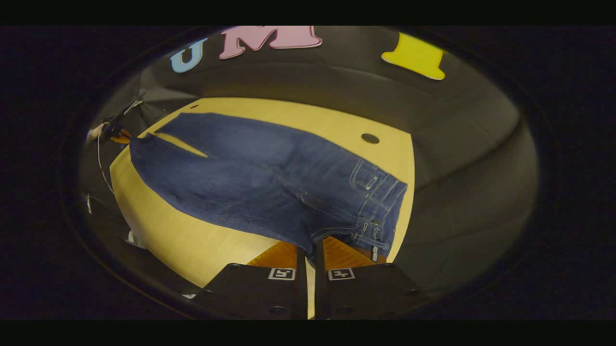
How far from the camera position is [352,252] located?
0.339 feet

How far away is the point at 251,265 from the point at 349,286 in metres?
0.06

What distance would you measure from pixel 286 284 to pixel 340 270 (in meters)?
0.04

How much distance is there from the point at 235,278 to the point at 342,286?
0.06 metres

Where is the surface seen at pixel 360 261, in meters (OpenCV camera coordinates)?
(0.039, 0.064, 0.088)

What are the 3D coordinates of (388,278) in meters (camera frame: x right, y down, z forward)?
(0.046, 0.061, 0.053)

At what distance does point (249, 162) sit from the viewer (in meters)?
0.24

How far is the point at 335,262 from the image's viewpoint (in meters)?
0.09

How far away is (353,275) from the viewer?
65 millimetres

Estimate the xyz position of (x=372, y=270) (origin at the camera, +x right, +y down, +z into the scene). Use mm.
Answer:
(40, 61, 67)

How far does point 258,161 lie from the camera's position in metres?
0.24

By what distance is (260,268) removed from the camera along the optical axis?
72mm

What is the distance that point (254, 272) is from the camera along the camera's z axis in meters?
0.07

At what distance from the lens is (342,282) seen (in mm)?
60

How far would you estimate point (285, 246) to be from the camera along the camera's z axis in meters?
0.12
